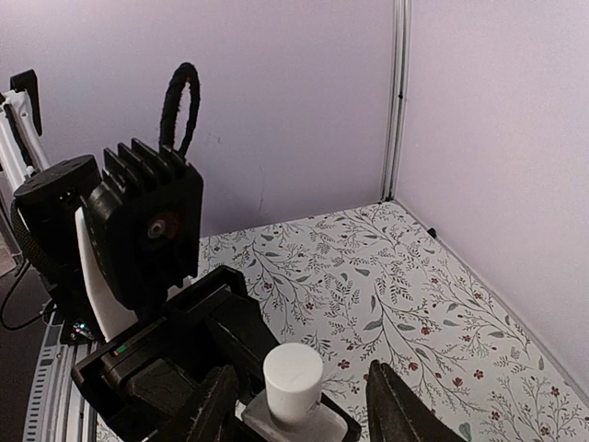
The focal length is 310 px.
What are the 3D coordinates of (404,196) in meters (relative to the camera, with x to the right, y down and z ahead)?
(0.294, -0.061, 0.814)

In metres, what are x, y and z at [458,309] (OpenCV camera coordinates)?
(0.291, 0.162, 0.493)

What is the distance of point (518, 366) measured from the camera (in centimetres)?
37.8

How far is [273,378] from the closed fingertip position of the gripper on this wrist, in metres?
0.026

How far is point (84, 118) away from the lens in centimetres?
53.7

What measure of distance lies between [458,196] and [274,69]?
478 millimetres

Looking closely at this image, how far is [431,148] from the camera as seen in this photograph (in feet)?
2.181

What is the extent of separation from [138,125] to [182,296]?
0.573 metres

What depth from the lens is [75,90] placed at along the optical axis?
502mm

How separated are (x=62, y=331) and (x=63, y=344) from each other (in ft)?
0.089

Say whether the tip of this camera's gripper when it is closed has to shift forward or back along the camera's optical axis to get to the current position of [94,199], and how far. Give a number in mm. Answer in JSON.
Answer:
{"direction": "back", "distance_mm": 20}

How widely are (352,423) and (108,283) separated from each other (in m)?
0.102

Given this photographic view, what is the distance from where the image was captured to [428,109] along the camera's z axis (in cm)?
64.2

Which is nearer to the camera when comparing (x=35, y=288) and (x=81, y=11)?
(x=81, y=11)

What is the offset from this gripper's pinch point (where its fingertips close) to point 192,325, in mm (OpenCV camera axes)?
(-46, -6, 34)

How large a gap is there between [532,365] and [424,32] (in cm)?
69.4

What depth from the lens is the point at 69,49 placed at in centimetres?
45.4

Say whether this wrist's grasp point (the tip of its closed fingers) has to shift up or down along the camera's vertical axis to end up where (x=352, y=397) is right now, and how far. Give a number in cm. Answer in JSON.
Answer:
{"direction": "down", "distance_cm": 19.2}

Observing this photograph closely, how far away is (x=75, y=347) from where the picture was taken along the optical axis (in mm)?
424

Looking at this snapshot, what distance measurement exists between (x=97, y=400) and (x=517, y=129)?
0.612 meters

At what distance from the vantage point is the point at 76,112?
1.723 feet

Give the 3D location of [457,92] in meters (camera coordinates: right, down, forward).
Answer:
(0.328, -0.256, 0.541)

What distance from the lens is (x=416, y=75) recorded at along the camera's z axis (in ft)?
2.132

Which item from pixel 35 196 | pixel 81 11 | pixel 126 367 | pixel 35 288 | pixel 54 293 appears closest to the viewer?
pixel 126 367

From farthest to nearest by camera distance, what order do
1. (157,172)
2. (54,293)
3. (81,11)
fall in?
(81,11)
(54,293)
(157,172)

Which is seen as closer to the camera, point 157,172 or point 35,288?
point 157,172

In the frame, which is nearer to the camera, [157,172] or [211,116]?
[157,172]
